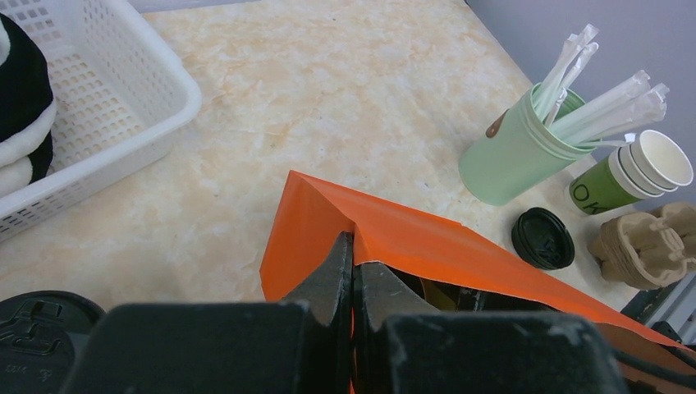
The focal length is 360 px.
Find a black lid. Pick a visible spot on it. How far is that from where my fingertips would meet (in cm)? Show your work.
Where the fingertips would meet: at (353, 243), depth ≈ 14.9 cm
Black lid: at (542, 241), depth ≈ 51.4 cm
Forward = object depth − fingertip depth = 51.4 − 14.9 = 36.5 cm
Right of the fingertips ≈ 27.6 cm
Down from the fingertips ≈ 4.6 cm
Straight-line distance = √(forward² + right² + down²) = √(36.5² + 27.6² + 4.6²) = 46.0 cm
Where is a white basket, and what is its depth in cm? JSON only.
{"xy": [126, 92], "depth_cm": 42.2}
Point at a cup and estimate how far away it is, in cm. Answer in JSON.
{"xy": [602, 190], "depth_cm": 53.0}
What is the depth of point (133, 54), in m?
0.379
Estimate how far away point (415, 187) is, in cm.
51.1
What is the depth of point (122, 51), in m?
0.389
